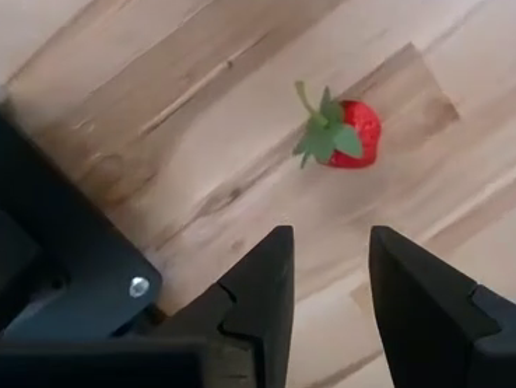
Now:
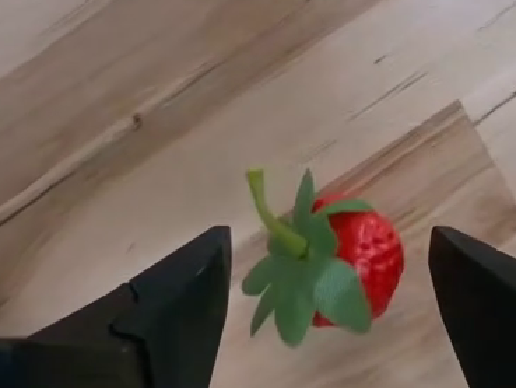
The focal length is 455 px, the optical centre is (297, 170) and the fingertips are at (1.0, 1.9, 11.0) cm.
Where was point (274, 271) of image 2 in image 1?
[312, 141]
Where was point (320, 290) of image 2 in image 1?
[338, 142]
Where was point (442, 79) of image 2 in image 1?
[399, 31]
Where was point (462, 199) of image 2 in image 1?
[417, 102]
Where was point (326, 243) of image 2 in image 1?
[338, 117]
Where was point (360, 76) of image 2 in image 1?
[352, 32]
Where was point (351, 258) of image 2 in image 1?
[352, 123]
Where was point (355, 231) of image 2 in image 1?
[355, 112]
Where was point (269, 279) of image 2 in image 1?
[308, 145]
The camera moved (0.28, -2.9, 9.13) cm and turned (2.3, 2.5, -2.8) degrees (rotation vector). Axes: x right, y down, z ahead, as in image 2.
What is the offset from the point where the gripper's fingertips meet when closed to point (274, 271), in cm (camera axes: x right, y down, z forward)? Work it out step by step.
In image 1: (312, 141)
Lens distortion: small
With the camera's turn undone = (312, 141) rotated by (-2.3, -2.5, 2.8) degrees = (293, 160)
Shift in y = 160 - 271 = -111 px
Pixels from centre = 160 - 170 = -10 px
Depth = (focal length × move down - pixels from centre × move ahead) / shift = (455 × (-2.9) - (-10) × 9.13) / (-111) = (-1319.5 - (-91.3)) / (-111) = -1228.2 / (-111) = 11.1 cm
Right of the camera = (x - centre x) × depth / focal length = (274 - 297) × 11.1 / 455 = -0.6 cm
Down from the camera = (y - centre y) × depth / focal length = (271 - 170) × 11.1 / 455 = 2.5 cm
Offset = (right, down, depth) - fingertips = (-0.6, 2.5, 11.1) - (1.0, 1.9, 11.0) = (-1.6, 0.6, 0.1) cm
Between the fingers? yes
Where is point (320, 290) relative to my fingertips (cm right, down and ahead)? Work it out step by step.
In image 1: (338, 142)
Lens distortion: small
With the camera's turn undone = (338, 142) rotated by (-2.3, -2.5, 2.8) degrees = (319, 162)
Shift in y = 162 - 290 = -128 px
Pixels from centre = 162 - 170 = -8 px
Depth = (focal length × move down - pixels from centre × move ahead) / shift = (455 × (-2.9) - (-8) × 9.13) / (-128) = (-1319.5 - (-73.04)) / (-128) = -1246.46 / (-128) = 9.7 cm
Right of the camera = (x - centre x) × depth / focal length = (320 - 297) × 9.7 / 455 = 0.5 cm
Down from the camera = (y - centre y) × depth / focal length = (290 - 170) × 9.7 / 455 = 2.6 cm
Offset = (right, down, depth) - fingertips = (0.5, 2.6, 9.7) - (1.0, 1.9, 11.0) = (-0.5, 0.7, -1.3) cm
Between the fingers? yes
